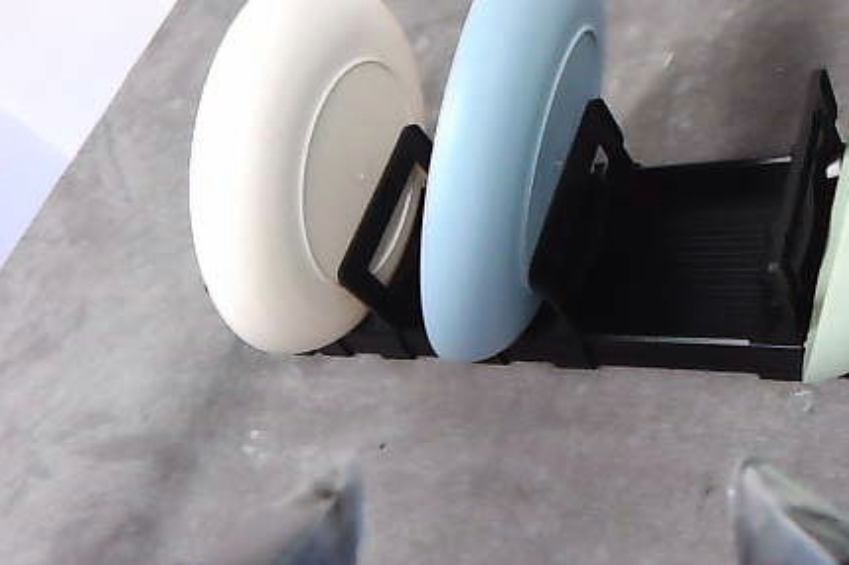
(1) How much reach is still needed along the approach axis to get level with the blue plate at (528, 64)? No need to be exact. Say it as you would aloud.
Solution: twenty-two centimetres
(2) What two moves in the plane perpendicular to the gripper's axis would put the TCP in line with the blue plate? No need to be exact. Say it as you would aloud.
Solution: left: one centimetre; up: four centimetres
